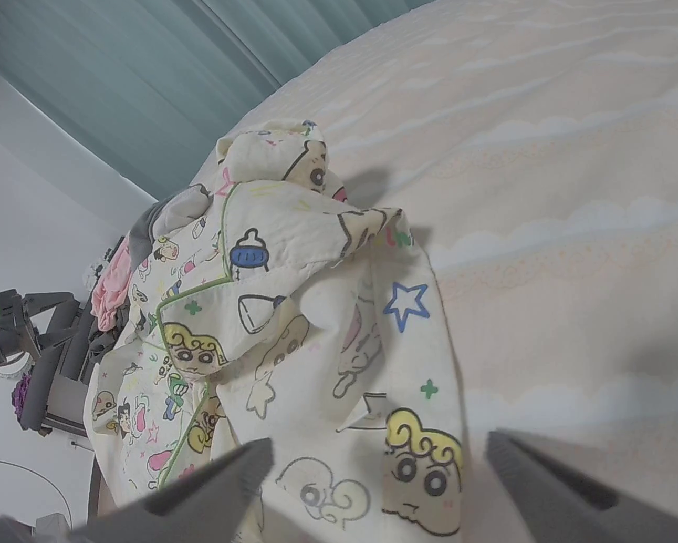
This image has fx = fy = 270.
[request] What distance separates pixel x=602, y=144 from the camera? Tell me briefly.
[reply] From the viewpoint of this photo, pixel x=602, y=144 is 99 millimetres away.
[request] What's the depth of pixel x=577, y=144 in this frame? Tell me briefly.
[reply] The range from the camera to pixel x=577, y=144 is 109 millimetres.
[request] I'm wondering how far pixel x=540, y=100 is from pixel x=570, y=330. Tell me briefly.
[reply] The straight-line distance between pixel x=570, y=330 and pixel x=540, y=100 is 163 millimetres.
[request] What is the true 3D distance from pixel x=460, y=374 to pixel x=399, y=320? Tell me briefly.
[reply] The distance of pixel x=460, y=374 from pixel x=399, y=320 is about 36 millimetres.
